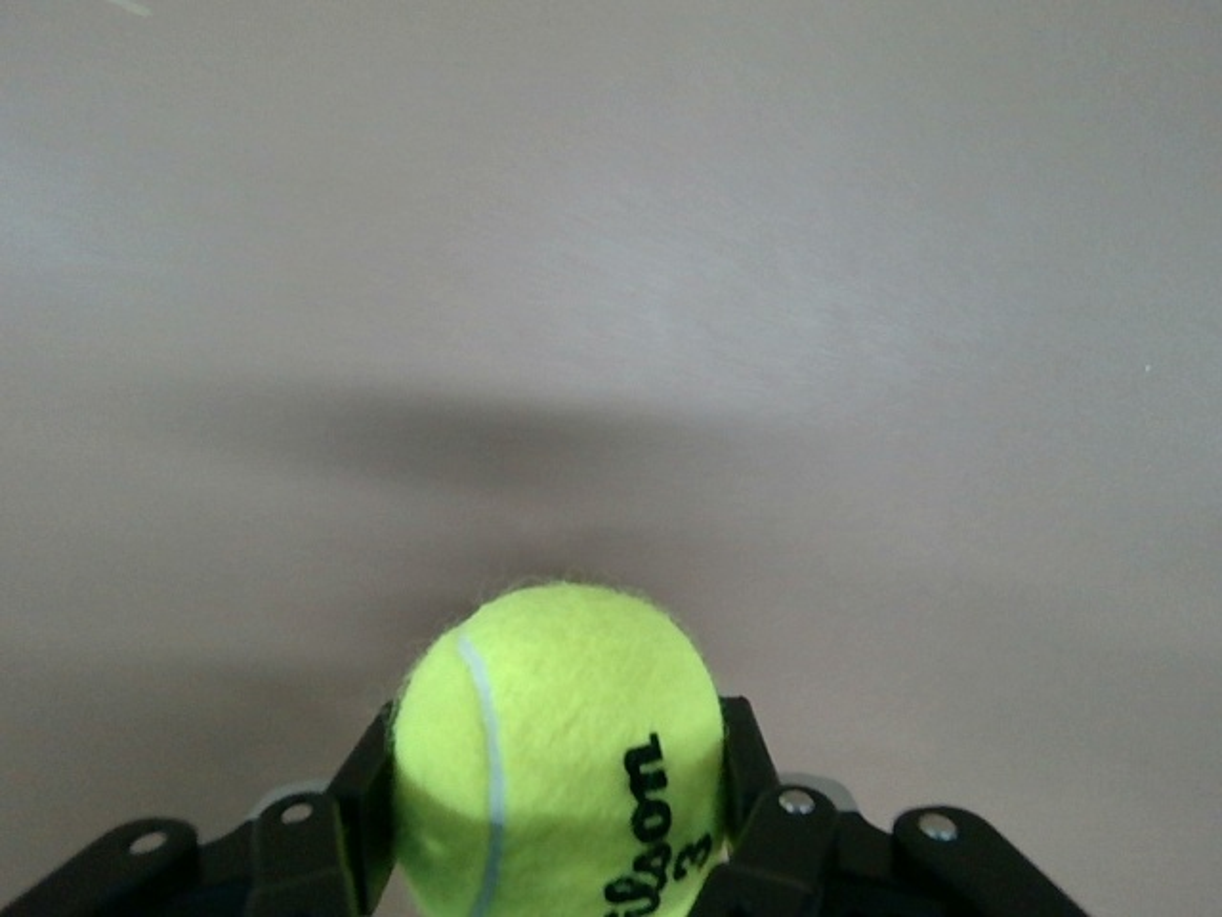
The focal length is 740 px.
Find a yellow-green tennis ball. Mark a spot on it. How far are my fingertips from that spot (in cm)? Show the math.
Where the fingertips would meet: at (566, 730), depth ≈ 16.4 cm
Yellow-green tennis ball: at (558, 734), depth ≈ 12.0 cm
Ahead = object depth − fingertip depth = 12.0 − 16.4 = -4.4 cm
Right of the fingertips ≈ 0.2 cm
Down from the fingertips ≈ -1.5 cm
Distance = √(ahead² + right² + down²) = √((-4.4)² + 0.2² + (-1.5)²) = 4.7 cm
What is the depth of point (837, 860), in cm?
10.3
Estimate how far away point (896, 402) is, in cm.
29.5
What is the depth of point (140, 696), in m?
0.313
